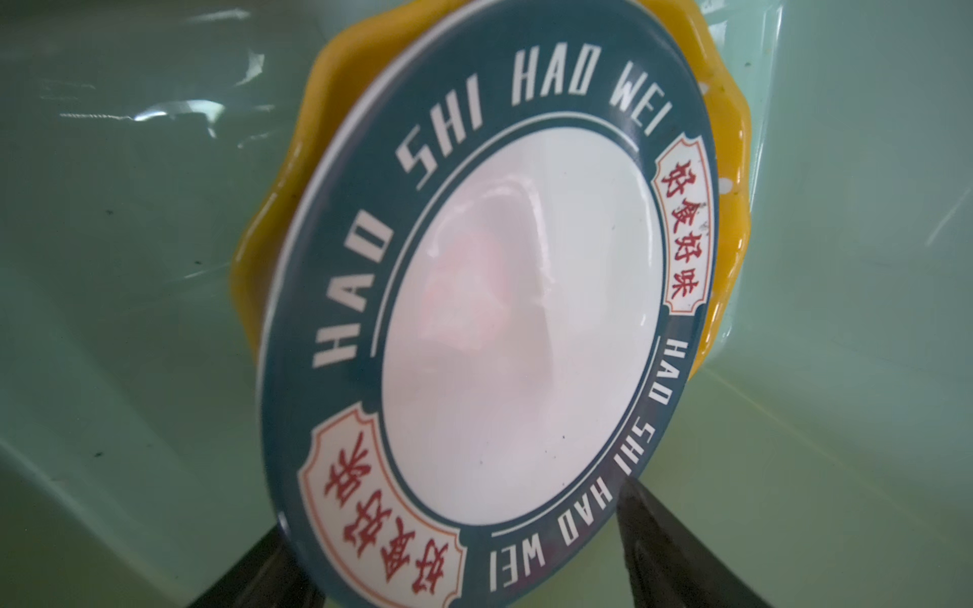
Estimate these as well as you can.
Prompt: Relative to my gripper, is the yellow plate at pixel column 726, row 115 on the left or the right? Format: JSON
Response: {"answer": "right"}

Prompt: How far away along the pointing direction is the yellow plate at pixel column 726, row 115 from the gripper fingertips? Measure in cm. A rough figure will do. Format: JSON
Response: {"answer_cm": 8}

